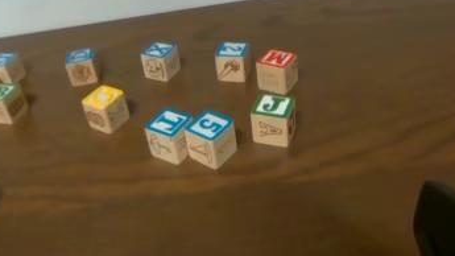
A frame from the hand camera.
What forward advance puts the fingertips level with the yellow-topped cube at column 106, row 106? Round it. 27 cm
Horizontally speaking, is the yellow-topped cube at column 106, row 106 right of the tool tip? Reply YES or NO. NO
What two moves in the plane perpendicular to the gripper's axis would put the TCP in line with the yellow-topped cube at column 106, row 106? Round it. left: 8 cm, down: 12 cm
